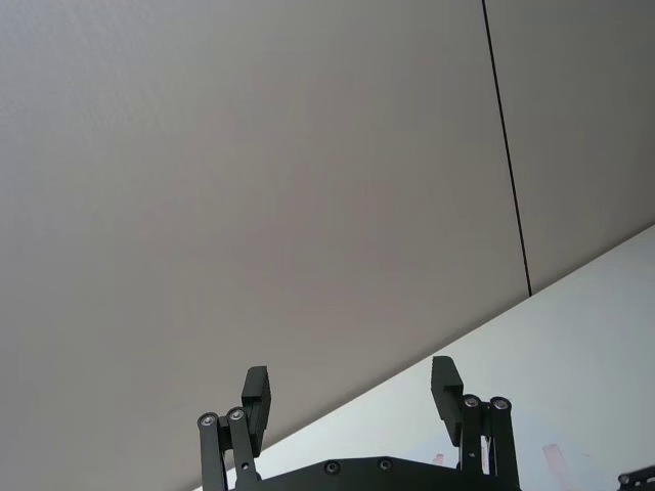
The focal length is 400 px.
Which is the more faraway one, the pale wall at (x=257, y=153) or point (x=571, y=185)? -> Point (x=571, y=185), by depth.
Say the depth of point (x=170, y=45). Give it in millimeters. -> 322 mm or so.
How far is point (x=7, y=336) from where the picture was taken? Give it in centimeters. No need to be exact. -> 30 cm from the camera.
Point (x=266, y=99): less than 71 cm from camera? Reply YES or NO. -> YES.
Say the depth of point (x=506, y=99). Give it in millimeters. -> It's 465 mm away.
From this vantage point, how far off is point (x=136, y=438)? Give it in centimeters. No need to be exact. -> Its depth is about 35 cm.
